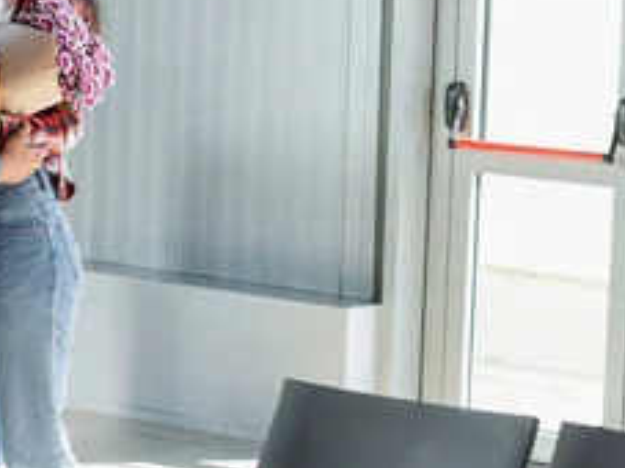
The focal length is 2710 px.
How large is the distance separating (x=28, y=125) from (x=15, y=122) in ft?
0.09

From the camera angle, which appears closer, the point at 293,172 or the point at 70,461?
the point at 70,461

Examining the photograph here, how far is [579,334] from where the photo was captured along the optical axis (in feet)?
27.7

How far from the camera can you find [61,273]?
539cm

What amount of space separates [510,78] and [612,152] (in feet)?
1.63

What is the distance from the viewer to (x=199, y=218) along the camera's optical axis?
30.4 feet

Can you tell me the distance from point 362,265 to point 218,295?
496mm

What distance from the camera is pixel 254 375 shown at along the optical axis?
890cm

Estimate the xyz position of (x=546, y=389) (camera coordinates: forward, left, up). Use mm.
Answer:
(8539, -733, -488)

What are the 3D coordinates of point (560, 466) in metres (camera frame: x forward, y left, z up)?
(4.19, -0.38, -0.36)

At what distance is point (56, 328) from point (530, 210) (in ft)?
11.2

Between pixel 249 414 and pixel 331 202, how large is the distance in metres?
0.75

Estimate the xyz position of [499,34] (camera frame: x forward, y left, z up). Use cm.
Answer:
(859, -59, 63)

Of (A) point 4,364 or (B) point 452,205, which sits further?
(B) point 452,205

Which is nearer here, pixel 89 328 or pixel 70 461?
pixel 70 461

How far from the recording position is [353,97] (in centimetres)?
881

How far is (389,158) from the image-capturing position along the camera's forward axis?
343 inches

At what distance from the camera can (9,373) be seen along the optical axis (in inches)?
212

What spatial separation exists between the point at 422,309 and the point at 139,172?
48.8 inches

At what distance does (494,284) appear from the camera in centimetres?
866

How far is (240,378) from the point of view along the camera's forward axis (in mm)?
8936
